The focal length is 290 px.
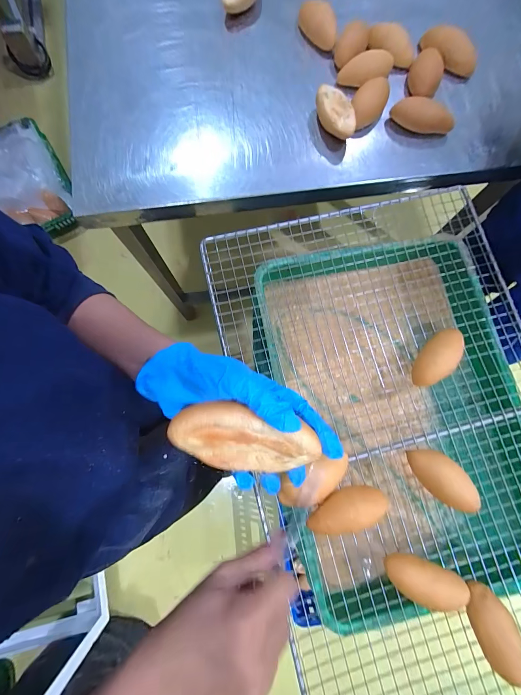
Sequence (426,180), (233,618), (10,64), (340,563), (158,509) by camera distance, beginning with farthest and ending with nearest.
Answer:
(10,64) → (426,180) → (340,563) → (158,509) → (233,618)

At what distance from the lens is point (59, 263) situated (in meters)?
0.274

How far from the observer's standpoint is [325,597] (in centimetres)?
43.0

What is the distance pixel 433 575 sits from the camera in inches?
16.54

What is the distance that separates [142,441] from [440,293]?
56.3 centimetres

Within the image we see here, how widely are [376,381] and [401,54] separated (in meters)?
0.659

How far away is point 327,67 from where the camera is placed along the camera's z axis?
593 mm

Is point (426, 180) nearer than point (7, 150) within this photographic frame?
Yes

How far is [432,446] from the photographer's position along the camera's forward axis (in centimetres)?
47.5

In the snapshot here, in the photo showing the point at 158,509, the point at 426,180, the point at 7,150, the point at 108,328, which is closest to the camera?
the point at 108,328

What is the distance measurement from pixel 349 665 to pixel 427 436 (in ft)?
1.138

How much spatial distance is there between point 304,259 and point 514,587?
620mm

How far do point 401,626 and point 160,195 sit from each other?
0.809 metres

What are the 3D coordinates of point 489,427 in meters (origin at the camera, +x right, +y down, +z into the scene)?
(0.384, 0.134, 0.482)

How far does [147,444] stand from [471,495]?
1.536ft

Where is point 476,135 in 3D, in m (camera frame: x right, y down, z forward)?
(0.436, -0.428, 0.580)

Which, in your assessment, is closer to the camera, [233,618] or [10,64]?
[233,618]

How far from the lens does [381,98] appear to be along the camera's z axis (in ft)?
1.791

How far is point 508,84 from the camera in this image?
663 mm

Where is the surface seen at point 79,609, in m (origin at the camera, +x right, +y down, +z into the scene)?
(-0.633, 0.913, 1.004)

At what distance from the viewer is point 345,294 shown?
526 mm

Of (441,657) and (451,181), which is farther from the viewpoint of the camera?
(451,181)

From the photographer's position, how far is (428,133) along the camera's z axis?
56.1 centimetres
